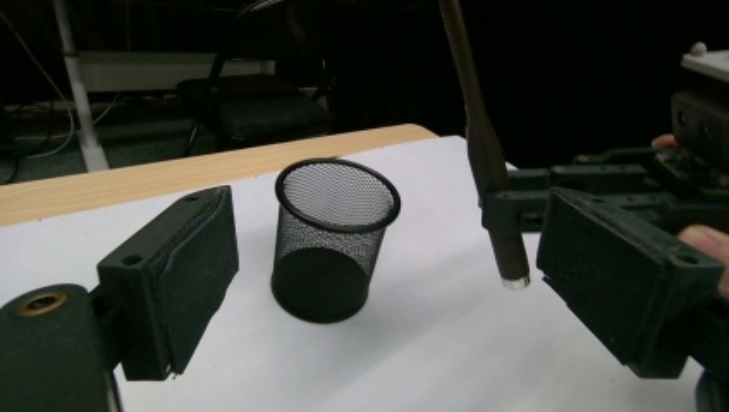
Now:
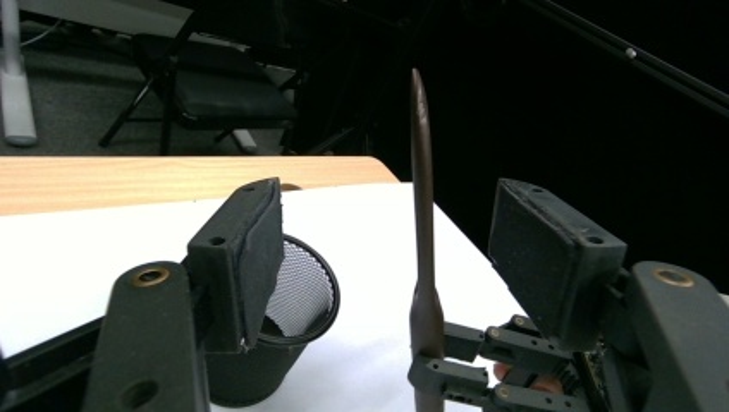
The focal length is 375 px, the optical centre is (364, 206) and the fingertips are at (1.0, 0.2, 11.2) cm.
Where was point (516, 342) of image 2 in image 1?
[583, 171]
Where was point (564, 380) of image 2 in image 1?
[643, 190]
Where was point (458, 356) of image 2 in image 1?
[526, 189]
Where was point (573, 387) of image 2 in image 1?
[655, 191]
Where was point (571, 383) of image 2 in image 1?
[652, 190]
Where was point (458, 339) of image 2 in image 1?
[523, 179]
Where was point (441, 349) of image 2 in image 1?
[508, 186]
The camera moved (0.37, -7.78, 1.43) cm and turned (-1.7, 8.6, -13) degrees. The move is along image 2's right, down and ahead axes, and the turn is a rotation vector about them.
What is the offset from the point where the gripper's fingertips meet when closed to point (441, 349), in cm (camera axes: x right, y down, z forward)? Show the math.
In image 1: (508, 186)
Lens distortion: small
With the camera's turn undone = (508, 186) rotated by (1.7, -8.6, 13) degrees = (449, 201)
Parallax in y = 201 - 349 = -148 px
Pixels from centre = 201 - 206 = -5 px
Depth = (focal length * move down - pixels from centre * move ahead) / parallax = (375 * (-7.78) - (-5) * 1.43) / (-148) = (-2917.5 - (-7.15)) / (-148) = -2910.35 / (-148) = 19.7 cm
Right of the camera = (x - centre x) * depth / focal length = (441 - 364) * 19.7 / 375 = 4.0 cm
Down from the camera = (y - centre y) * depth / focal length = (349 - 206) * 19.7 / 375 = 7.5 cm
Offset = (right, down, depth) - fingertips = (4.0, 7.5, 19.7) - (1.0, 0.2, 11.2) = (3.0, 7.3, 8.5) cm
Between the fingers? no
